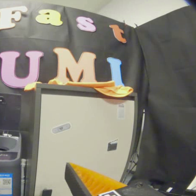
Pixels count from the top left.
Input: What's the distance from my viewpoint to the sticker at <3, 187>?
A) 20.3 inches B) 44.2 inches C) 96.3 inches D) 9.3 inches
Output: D
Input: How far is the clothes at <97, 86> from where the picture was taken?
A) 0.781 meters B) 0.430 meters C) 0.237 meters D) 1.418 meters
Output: B
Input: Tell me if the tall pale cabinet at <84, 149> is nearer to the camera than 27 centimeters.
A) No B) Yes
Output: A
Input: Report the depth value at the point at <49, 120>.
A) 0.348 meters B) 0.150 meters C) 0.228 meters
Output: A
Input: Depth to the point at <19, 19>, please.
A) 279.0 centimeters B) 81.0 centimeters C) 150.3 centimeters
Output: B
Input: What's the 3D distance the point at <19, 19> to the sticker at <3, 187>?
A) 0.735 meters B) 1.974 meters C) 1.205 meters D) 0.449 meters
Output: C
